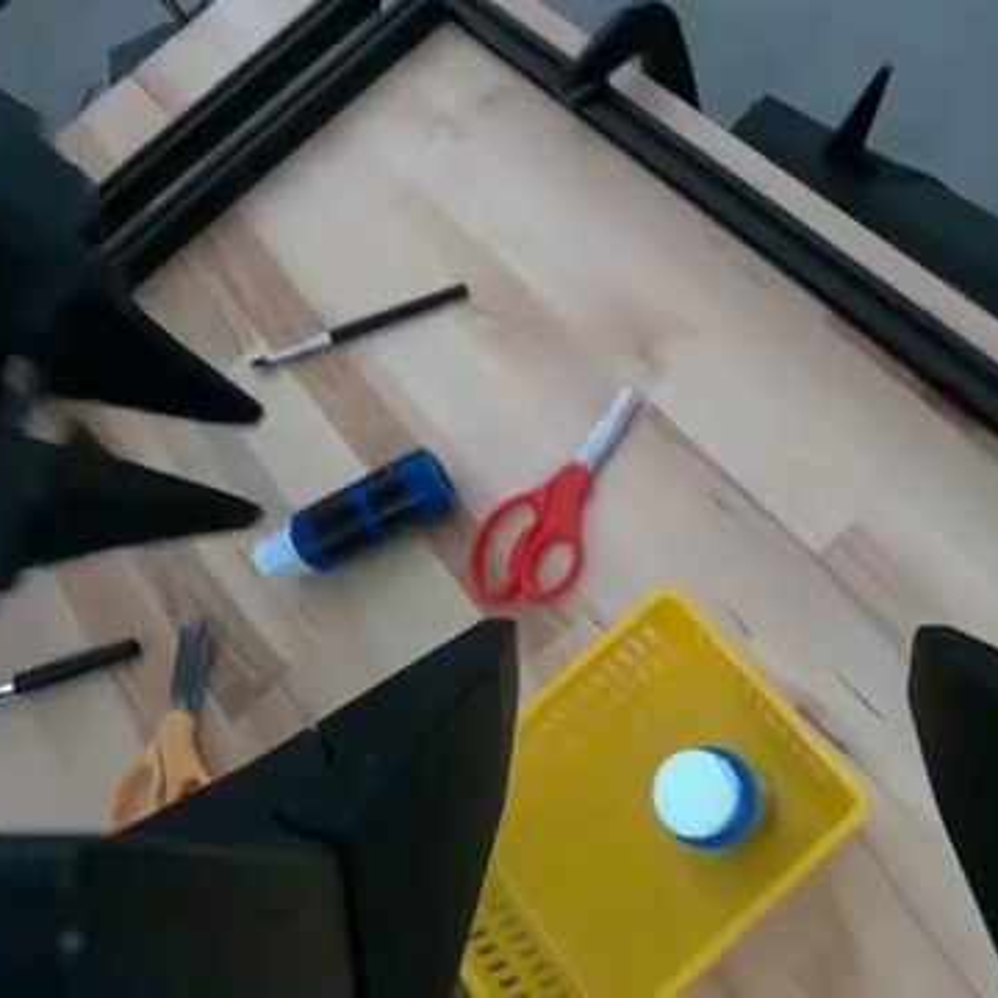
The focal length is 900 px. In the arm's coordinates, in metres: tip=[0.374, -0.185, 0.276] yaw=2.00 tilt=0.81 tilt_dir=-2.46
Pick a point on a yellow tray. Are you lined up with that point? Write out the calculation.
Yellow tray: at (616, 910)
Going straight down, the gripper lands at: (827, 824)
Error right in the picture ≈ -0.088 m
Error up in the picture ≈ -0.031 m
Picture right, in the arm's axes = (cos(yaw), sin(yaw)) = (cos(2.00), sin(2.00)) = (-0.416, 0.909)
Picture up, in the arm's axes = (-sin(yaw), cos(yaw)) = (-0.909, -0.416)
Move = error right · picture right + error up · picture up = -0.088 · (-0.416, 0.909) + (-0.031) · (-0.909, -0.416) = (0.065, -0.067) m
New position = tip + move = (0.374, -0.185) + (0.065, -0.067) = (0.439, -0.252) m
Distance to move = √(0.065² + (-0.067)²) = 0.093 m
Lined up (within 0.02 m)? 0.093 ≥ 0.02, so no
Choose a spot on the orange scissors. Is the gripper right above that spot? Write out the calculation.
Orange scissors: at (550, 539)
Going straight down, the gripper lands at: (827, 824)
Error right in the picture ≈ -0.122 m
Error up in the picture ≈ 0.133 m
Picture right, in the arm's axes = (cos(yaw), sin(yaw)) = (cos(2.00), sin(2.00)) = (-0.416, 0.909)
Picture up, in the arm's axes = (-sin(yaw), cos(yaw)) = (-0.909, -0.416)
Move = error right · picture right + error up · picture up = -0.122 · (-0.416, 0.909) + 0.133 · (-0.909, -0.416) = (-0.070, -0.166) m
New position = tip + move = (0.374, -0.185) + (-0.070, -0.166) = (0.304, -0.351) m
Distance to move = √((-0.070)² + (-0.166)²) = 0.180 m
Lined up (within 0.02 m)? 0.180 ≥ 0.02, so no
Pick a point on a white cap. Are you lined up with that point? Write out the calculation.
White cap: at (697, 788)
Going straight down, the gripper lands at: (827, 824)
Error right in the picture ≈ -0.036 m
Error up in the picture ≈ 0.005 m
Picture right, in the arm's axes = (cos(yaw), sin(yaw)) = (cos(2.00), sin(2.00)) = (-0.416, 0.909)
Picture up, in the arm's axes = (-sin(yaw), cos(yaw)) = (-0.909, -0.416)
Move = error right · picture right + error up · picture up = -0.036 · (-0.416, 0.909) + 0.005 · (-0.909, -0.416) = (0.010, -0.035) m
New position = tip + move = (0.374, -0.185) + (0.010, -0.035) = (0.384, -0.220) m
Distance to move = √(0.010² + (-0.035)²) = 0.036 m
Lined up (within 0.02 m)? 0.036 ≥ 0.02, so no
